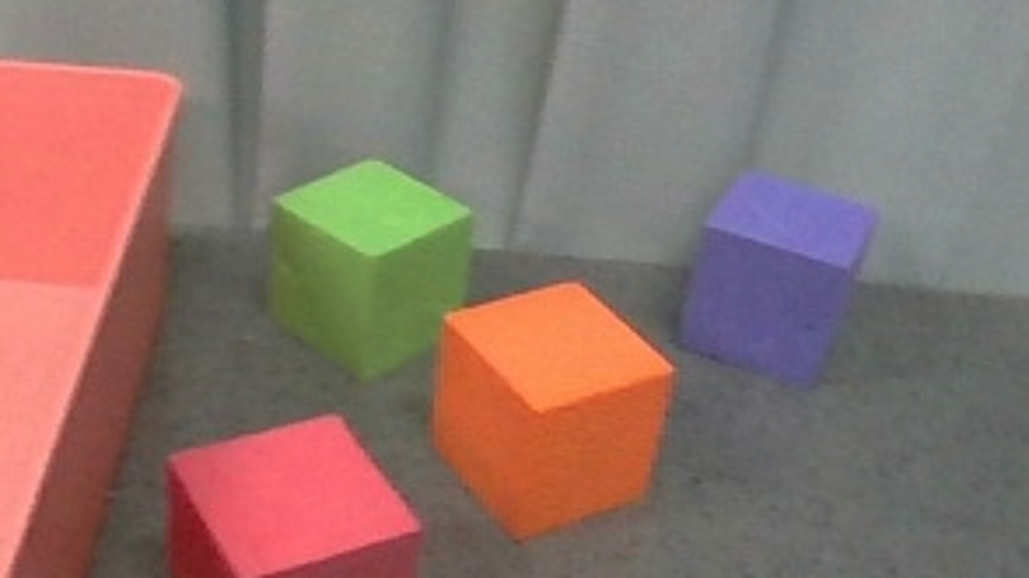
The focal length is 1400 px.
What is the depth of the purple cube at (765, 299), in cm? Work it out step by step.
Physical size ≈ 8.1 cm
Edge pixels: (743, 367), (803, 187)
Apparent size = √((803 − 743)² + (367 − 187)²) = 190 px
Depth = focal length × physical size ÷ apparent size = 1400 × 8.1 ÷ 190 = 59.7 cm
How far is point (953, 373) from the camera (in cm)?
61.5
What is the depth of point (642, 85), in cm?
61.5
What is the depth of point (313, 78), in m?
0.621
